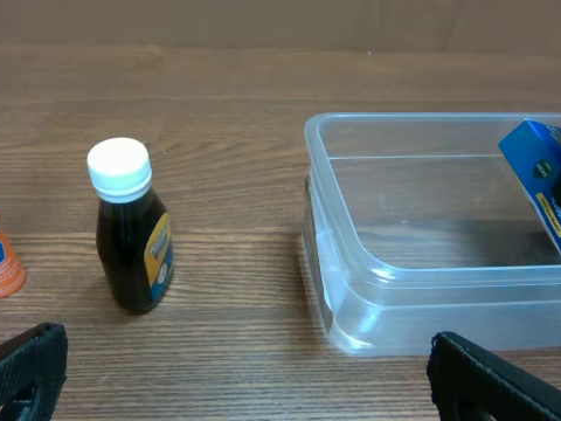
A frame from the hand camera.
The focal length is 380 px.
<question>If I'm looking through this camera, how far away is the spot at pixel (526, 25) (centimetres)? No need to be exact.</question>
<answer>61 centimetres.</answer>
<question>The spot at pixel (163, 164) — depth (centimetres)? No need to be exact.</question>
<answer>35 centimetres.</answer>
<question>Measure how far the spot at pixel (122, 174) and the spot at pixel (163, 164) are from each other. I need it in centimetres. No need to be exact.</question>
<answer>18 centimetres.</answer>
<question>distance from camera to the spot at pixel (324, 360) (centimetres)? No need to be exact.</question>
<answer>24 centimetres.</answer>
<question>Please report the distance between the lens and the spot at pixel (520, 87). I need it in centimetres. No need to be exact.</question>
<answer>55 centimetres.</answer>
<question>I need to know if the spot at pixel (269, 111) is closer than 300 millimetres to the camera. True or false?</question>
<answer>False.</answer>
